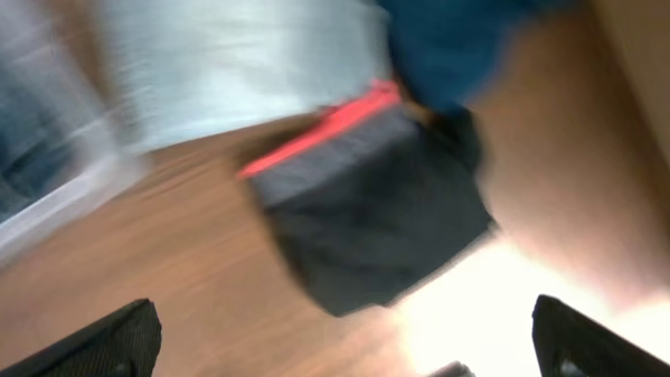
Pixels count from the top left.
Which one is more in the foreground, point (64,58) or point (623,291)?
(A) point (623,291)
(B) point (64,58)
(B) point (64,58)
What's the camera's distance to the blue cloth at (459,33)?
(A) 81 mm
(B) 233 mm
(C) 395 mm
(D) 137 mm
(C) 395 mm
What distance is point (654,222) from the camera at?
(A) 884 mm
(B) 459 mm
(B) 459 mm
depth check: point (39,295) vs point (139,320), which is farther
(A) point (39,295)
(B) point (139,320)
(A) point (39,295)
From the camera, how far is point (270,75)?
(A) 249 mm
(B) 535 mm
(C) 365 mm
(C) 365 mm
How far away does point (425,39) sit from the point where this was shot?
(A) 807 mm
(B) 389 mm
(B) 389 mm
How far is point (64,58) from the blue cloth at (459,33)?
(A) 414 mm
(B) 262 mm
(C) 165 mm
(D) 104 mm
(A) 414 mm
